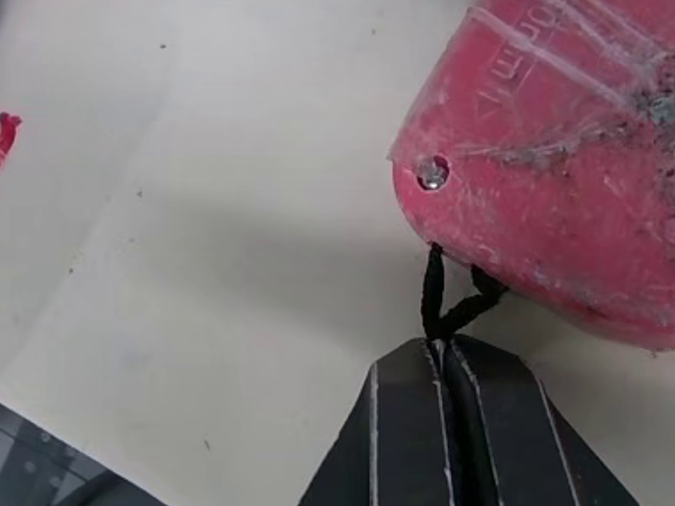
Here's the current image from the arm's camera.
(1) what depth is the red tape measure at (670, 123) at
Solution: 8.1 cm
(2) Tell me the distance from the viewpoint to the point at (247, 485).
Solution: 10.3 cm
(3) What's the distance from my viewpoint to the point at (382, 18)?
Solution: 11.5 cm
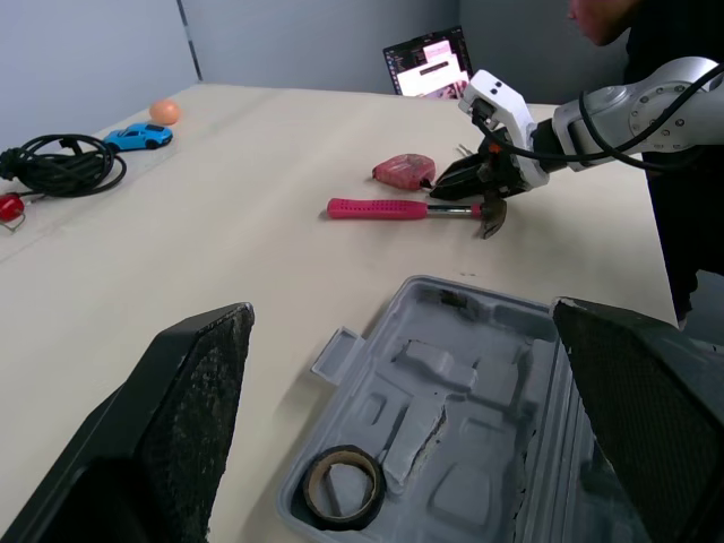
(4) what depth is the point at (629, 397) at
Solution: 7.4 cm
(5) Tell me the distance from the viewpoint to the laptop at (424, 68).
Solution: 107.0 cm
(6) What's the distance from my viewpoint to the point at (336, 290)?
Solution: 35.8 cm
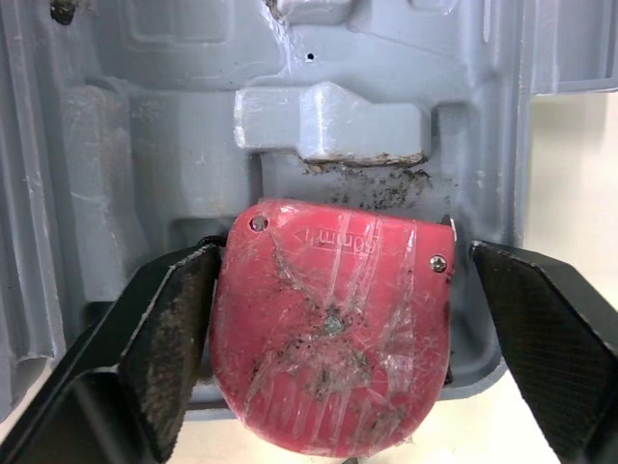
(7) what depth is the red tape measure at (333, 353) at
Solution: 8.1 cm
(8) Tell me the distance from the viewpoint to the point at (441, 73).
Solution: 9.6 cm
(9) What's the distance from my viewpoint to the point at (504, 283)?
Solution: 8.4 cm
